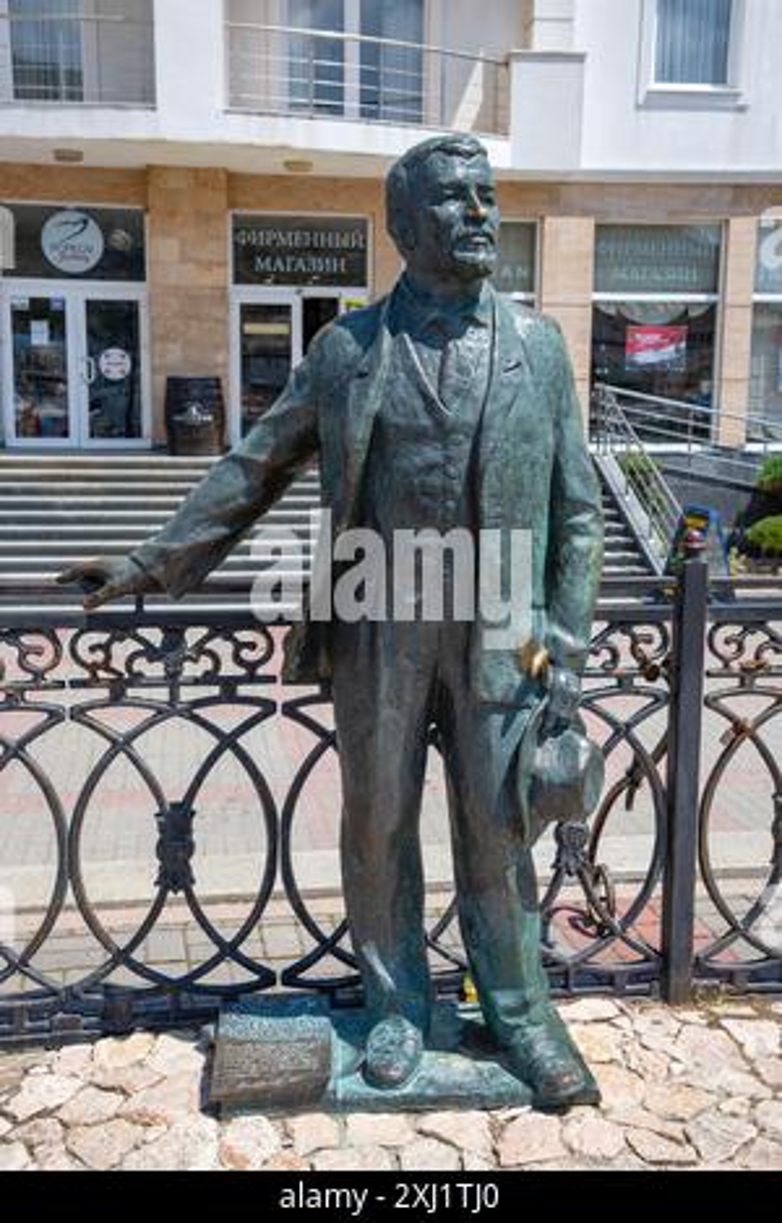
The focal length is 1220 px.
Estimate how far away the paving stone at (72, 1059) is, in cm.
318.9
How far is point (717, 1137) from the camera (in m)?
2.855
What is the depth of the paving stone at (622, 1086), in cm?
303.9
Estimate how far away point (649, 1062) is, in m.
3.162
